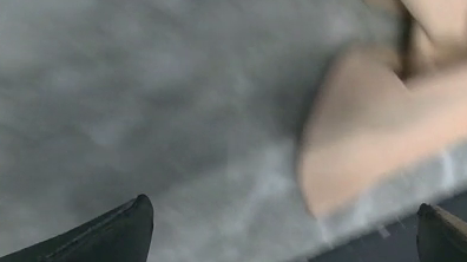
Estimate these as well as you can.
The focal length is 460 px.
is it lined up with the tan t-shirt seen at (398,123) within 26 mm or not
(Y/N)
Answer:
N
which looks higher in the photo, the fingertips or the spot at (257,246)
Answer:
the fingertips
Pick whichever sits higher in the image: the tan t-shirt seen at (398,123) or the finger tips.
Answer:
the tan t-shirt seen at (398,123)
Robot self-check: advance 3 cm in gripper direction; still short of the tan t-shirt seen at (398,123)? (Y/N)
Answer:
Y
